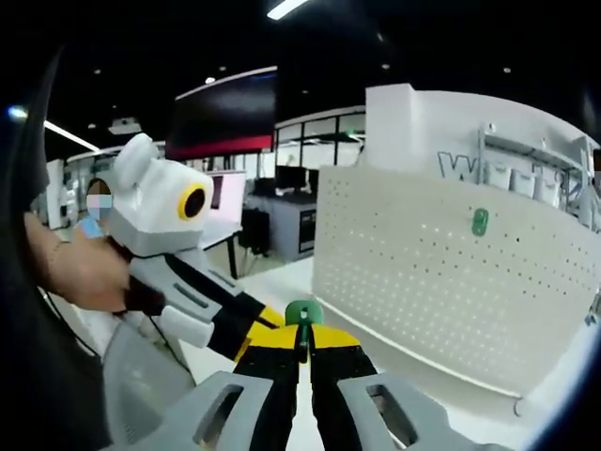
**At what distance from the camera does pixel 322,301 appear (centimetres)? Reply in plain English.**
The distance from the camera to pixel 322,301 is 54.2 cm.

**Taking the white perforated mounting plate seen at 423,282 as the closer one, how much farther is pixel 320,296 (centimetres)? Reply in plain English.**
How much farther pixel 320,296 is than the white perforated mounting plate seen at 423,282 from the camera: 22.9 cm.

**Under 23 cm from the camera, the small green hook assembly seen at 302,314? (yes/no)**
Yes.

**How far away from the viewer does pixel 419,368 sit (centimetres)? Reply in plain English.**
Pixel 419,368 has a depth from the camera of 29.5 cm.

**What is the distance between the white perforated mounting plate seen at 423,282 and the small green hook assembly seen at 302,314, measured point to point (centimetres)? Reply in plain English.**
The distance separating the white perforated mounting plate seen at 423,282 and the small green hook assembly seen at 302,314 is roughly 29.8 cm.

